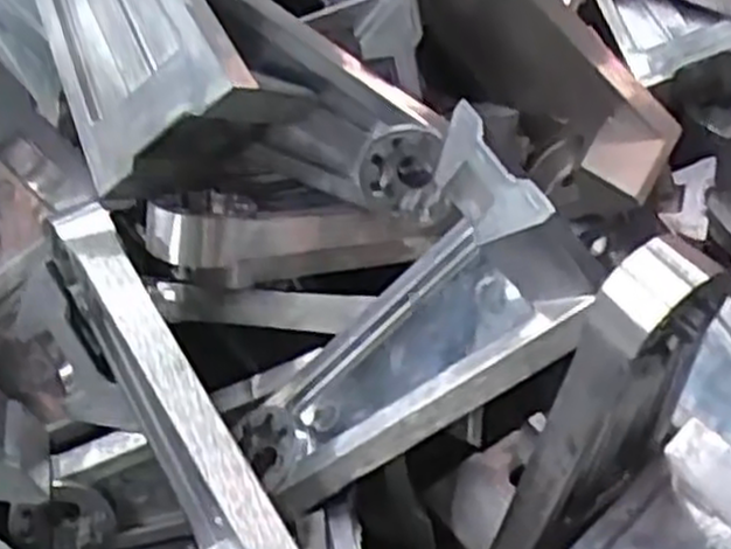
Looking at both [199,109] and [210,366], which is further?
[210,366]

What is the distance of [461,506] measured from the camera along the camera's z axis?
0.225 metres

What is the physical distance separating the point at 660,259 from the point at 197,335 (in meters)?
0.111

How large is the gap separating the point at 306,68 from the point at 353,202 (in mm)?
33

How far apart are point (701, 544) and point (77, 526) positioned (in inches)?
5.56

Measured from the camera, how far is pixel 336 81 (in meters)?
0.210

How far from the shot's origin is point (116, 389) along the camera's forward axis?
0.695 feet

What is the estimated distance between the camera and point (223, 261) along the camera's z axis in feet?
0.663

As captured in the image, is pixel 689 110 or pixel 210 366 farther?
pixel 689 110

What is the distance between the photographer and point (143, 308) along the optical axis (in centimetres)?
18.8

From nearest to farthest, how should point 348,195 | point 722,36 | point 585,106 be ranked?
point 348,195 → point 585,106 → point 722,36

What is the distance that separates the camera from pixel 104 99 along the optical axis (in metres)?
0.201

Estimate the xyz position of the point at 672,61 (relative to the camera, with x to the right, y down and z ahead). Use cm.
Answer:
(9.6, -6.7, 30.1)

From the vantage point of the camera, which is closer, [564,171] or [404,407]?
[404,407]

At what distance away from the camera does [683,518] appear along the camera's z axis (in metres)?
0.205

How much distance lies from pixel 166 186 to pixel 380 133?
5.0cm

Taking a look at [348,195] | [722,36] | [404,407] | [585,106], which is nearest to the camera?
[404,407]

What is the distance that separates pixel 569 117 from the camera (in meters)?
0.254

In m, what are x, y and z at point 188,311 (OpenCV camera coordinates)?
(-0.043, 0.009, 0.224)

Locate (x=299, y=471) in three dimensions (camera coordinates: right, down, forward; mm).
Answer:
(-14, 41, 193)

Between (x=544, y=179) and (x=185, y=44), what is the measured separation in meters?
0.113

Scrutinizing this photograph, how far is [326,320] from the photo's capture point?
21.7cm
